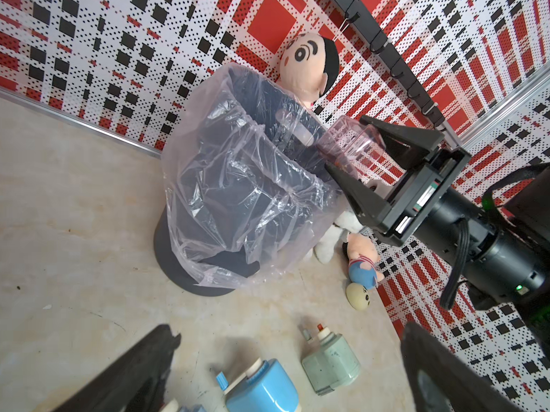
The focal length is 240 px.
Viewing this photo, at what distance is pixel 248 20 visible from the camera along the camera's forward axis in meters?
0.437

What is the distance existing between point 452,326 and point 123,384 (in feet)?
2.810

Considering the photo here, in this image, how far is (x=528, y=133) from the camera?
63.3 cm

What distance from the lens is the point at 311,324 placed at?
518 millimetres

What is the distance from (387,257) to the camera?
0.868 meters

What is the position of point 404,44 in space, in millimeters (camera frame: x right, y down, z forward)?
(289, -338, 507)

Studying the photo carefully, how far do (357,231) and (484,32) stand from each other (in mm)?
523

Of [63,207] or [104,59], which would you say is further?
[104,59]

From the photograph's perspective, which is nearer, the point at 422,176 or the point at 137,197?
the point at 422,176

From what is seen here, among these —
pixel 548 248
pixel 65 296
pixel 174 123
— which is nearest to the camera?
pixel 548 248

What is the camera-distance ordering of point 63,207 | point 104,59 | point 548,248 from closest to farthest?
point 548,248 → point 63,207 → point 104,59

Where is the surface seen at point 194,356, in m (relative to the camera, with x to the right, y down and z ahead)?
(-0.115, 0.201, 0.347)

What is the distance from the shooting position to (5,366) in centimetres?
24.6

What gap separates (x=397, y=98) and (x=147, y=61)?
59.0cm

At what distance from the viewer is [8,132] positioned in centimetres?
38.0

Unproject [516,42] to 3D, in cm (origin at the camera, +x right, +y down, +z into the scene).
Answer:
(60.1, -38.1, 55.0)

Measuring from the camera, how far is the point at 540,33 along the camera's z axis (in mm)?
546

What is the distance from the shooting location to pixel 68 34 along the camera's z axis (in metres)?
0.411

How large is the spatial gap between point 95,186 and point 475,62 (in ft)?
2.891

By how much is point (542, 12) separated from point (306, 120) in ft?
2.104

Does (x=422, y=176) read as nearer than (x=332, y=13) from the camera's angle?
Yes

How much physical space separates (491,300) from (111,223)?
1.660 ft

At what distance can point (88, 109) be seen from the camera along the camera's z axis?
502 millimetres
